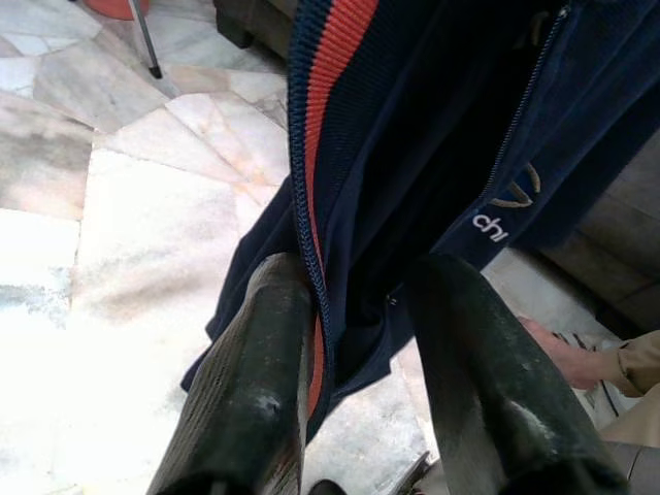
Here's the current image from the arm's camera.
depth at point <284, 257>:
8.5 centimeters.
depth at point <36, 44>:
108.8 centimeters.
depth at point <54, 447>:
60.9 centimeters.
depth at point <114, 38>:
121.8 centimeters.
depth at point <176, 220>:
91.0 centimeters.
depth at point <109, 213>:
86.3 centimeters.
